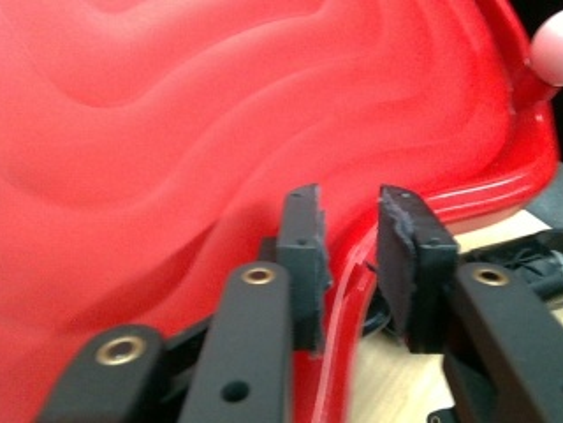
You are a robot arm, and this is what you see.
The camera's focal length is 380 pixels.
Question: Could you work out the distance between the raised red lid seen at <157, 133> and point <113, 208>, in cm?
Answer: 2.3 centimeters.

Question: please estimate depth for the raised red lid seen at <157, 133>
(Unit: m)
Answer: 0.105 meters.

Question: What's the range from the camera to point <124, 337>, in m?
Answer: 0.063 meters.

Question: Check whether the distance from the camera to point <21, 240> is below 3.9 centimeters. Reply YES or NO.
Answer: NO.

